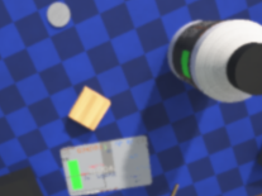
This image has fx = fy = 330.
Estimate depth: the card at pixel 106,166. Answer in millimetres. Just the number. 322
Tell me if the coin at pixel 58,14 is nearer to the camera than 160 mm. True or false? False.
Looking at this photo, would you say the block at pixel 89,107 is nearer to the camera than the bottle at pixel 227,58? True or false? False.
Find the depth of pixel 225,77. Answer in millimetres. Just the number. 215
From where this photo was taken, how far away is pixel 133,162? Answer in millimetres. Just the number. 325
